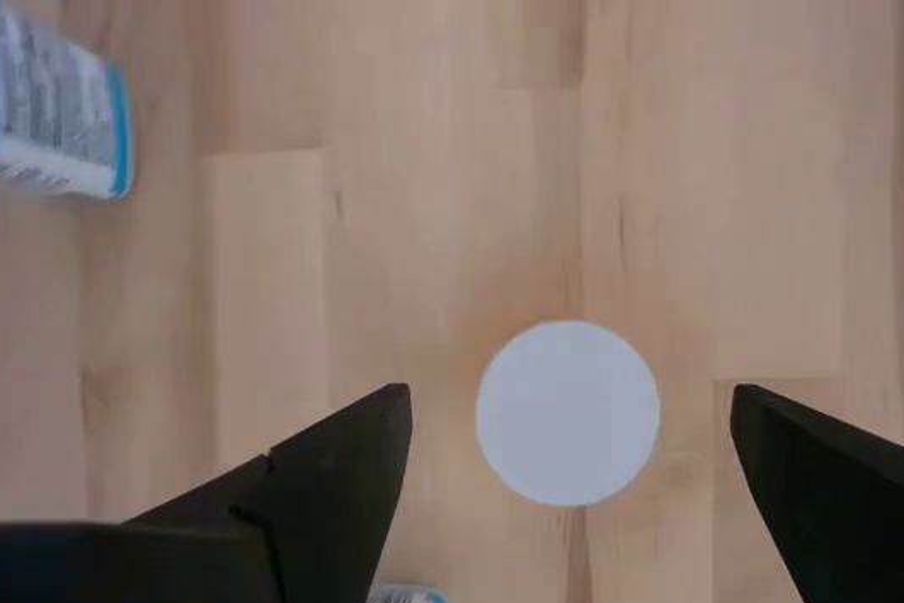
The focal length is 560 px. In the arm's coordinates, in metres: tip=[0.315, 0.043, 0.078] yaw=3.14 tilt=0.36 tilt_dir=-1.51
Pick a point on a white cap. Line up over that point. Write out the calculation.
White cap: at (569, 392)
Spot straight below the gripper: (570, 385)
Offset right in the picture ≈ 0.000 m
Offset up in the picture ≈ -0.002 m
Picture right, in the arm's axes = (cos(yaw), sin(yaw)) = (cos(3.14), sin(3.14)) = (-1.000, 0.002)
Picture up, in the arm's axes = (-sin(yaw), cos(yaw)) = (-0.002, -1.000)
Move = offset right * picture right + offset up * picture up = 0.000 * (-1.000, 0.002) + (-0.002) * (-0.002, -1.000) = (0.000, 0.002) m
Target = tip + move = (0.315, 0.043) + (0.000, 0.002) = (0.315, 0.045) m
Length of the move = sqrt(0.000^2 + 0.002^2) = 0.002 m
Lined up already (within 0.02 m)? 0.002 < 0.02, so yes
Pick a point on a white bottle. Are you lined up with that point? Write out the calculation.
White bottle: at (58, 108)
Spot straight below the gripper: (570, 385)
Offset right in the picture ≈ -0.152 m
Offset up in the picture ≈ 0.079 m
Picture right, in the arm's axes = (cos(yaw), sin(yaw)) = (cos(3.14), sin(3.14)) = (-1.000, 0.002)
Picture up, in the arm's axes = (-sin(yaw), cos(yaw)) = (-0.002, -1.000)
Move = offset right * picture right + offset up * picture up = -0.152 * (-1.000, 0.002) + 0.079 * (-0.002, -1.000) = (0.152, -0.079) m
Target = tip + move = (0.315, 0.043) + (0.152, -0.079) = (0.467, -0.036) m
Length of the move = sqrt(0.152^2 + (-0.079)^2) = 0.171 m
Lined up (within 0.02 m)? 0.171 >= 0.02, so no
